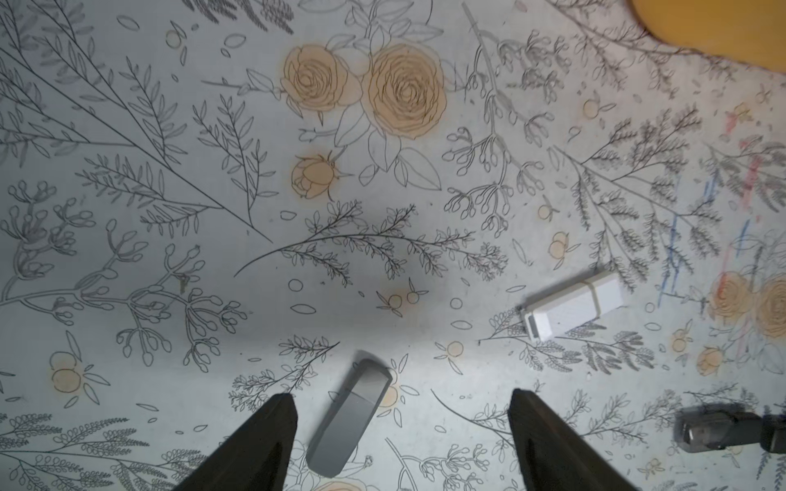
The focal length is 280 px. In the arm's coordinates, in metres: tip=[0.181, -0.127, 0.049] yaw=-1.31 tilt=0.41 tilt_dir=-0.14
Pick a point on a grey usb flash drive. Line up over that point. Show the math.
Grey usb flash drive: pixel (350, 413)
Going straight down, the gripper lands at: (380, 345)
Offset right in the picture ~ -0.015 m
Offset up in the picture ~ -0.029 m
Picture right, in the arm's axes = (cos(yaw), sin(yaw)) = (cos(-1.31), sin(-1.31)) = (0.258, -0.966)
Picture up, in the arm's axes = (-sin(yaw), cos(yaw)) = (0.966, 0.258)
Move = offset right * picture right + offset up * picture up = -0.015 * (0.258, -0.966) + (-0.029) * (0.966, 0.258) = (-0.032, 0.007) m
Goal = tip + move = (0.181, -0.127) + (-0.032, 0.007) = (0.149, -0.120) m
Length of the move = sqrt((-0.032)**2 + 0.007**2) = 0.033 m
Lined up to begin with (within 0.02 m)? 0.033 >= 0.02, so no
